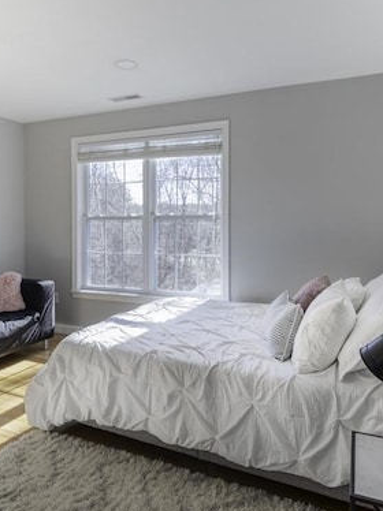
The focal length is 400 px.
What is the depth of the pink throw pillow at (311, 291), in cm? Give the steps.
Opposite edges: (325, 275), (298, 304)
Actual size ≈ 27.1 cm
Size in the image = √((325 − 298)² + (304 − 275)²) = 40 px
Distance from the camera = focal length × actual size ÷ size in the image = 400 × 27.1 ÷ 40 = 271.0 cm
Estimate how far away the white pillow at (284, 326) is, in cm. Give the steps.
Opposite edges: (289, 294), (271, 355)
Actual size ≈ 33.4 cm
Size in the image = √((289 − 271)² + (355 − 294)²) = 64 px
Distance from the camera = focal length × actual size ÷ size in the image = 400 × 33.4 ÷ 64 = 208.8 cm
